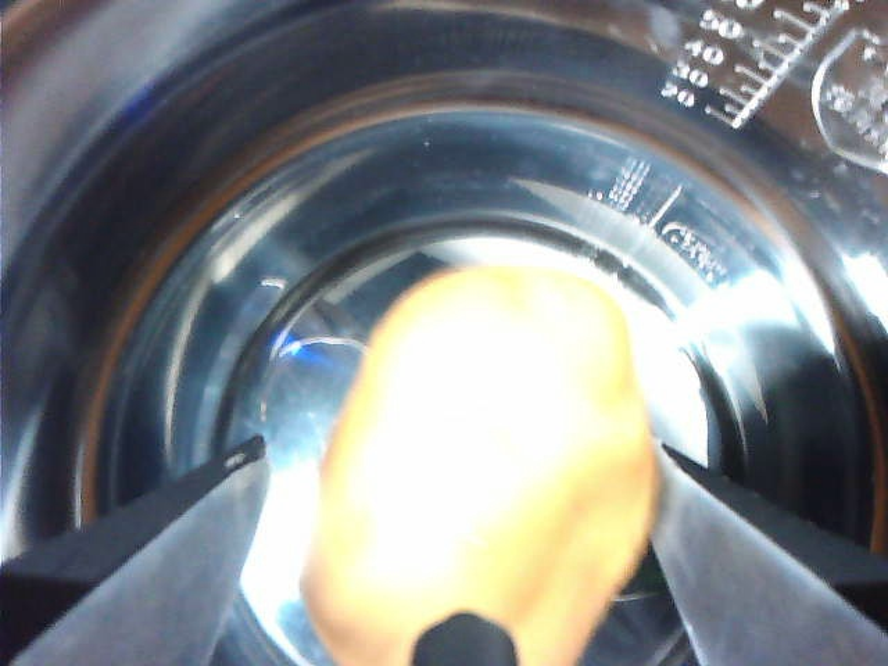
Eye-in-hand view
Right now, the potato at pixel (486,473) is 41 mm from the gripper tips.
